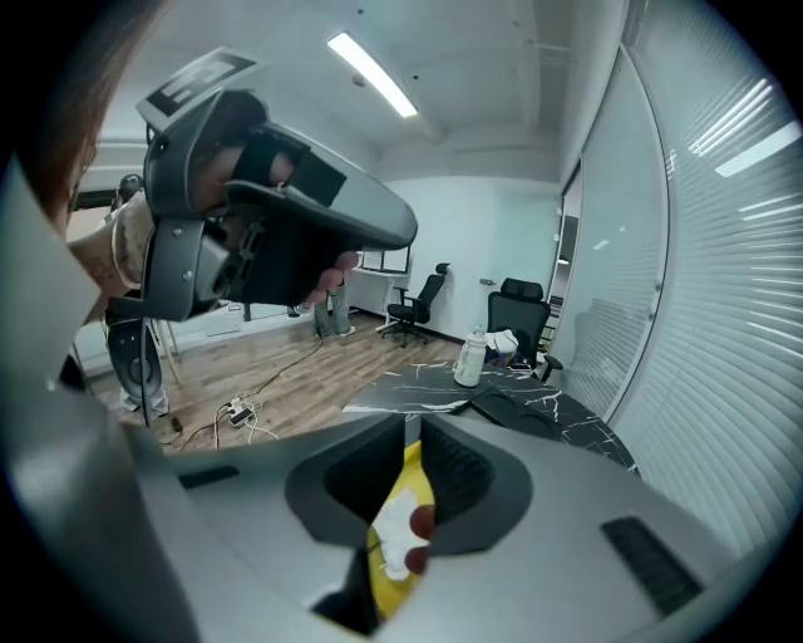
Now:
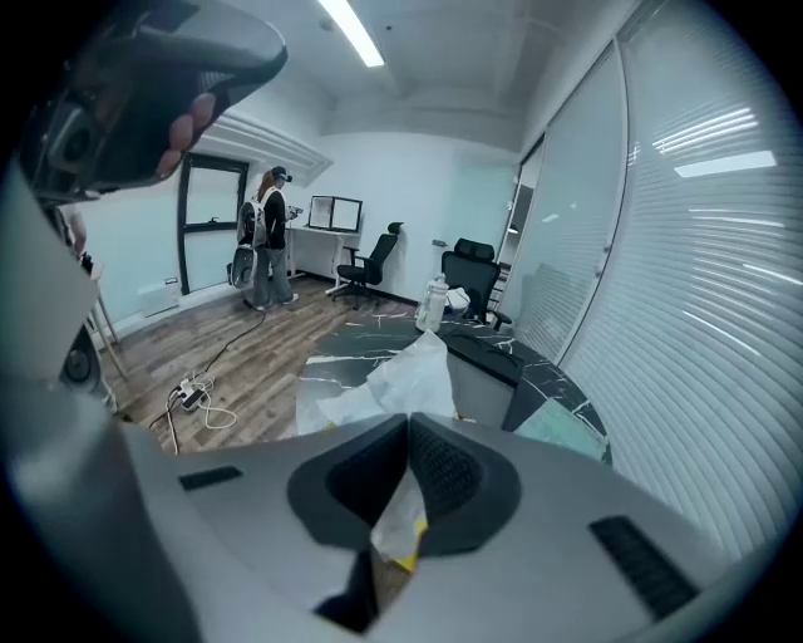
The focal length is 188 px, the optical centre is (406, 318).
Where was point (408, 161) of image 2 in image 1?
[451, 203]
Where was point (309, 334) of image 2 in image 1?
[357, 369]
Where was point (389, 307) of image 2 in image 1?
[436, 345]
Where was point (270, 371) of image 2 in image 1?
[316, 401]
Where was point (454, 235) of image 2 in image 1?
[501, 274]
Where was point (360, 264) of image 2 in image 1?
[409, 304]
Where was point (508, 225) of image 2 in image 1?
[557, 257]
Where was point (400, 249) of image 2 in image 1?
[448, 288]
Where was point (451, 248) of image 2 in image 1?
[497, 287]
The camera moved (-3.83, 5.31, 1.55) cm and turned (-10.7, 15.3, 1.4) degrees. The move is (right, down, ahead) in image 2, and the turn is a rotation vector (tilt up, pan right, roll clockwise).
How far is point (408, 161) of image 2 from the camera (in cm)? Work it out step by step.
Match in image 1: (451, 203)
Lens distortion: too large to triangulate
Depth by eye ≈ 217.2 cm
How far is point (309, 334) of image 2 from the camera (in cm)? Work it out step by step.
Match in image 1: (357, 369)
Lens distortion: small
Without the rotation = (357, 369) rotated by (10.7, -15.3, -1.4) degrees = (302, 338)
Parallax in x = 302 − 309 = -7 px, too small to triangulate
Depth by eye ≈ 171.6 cm
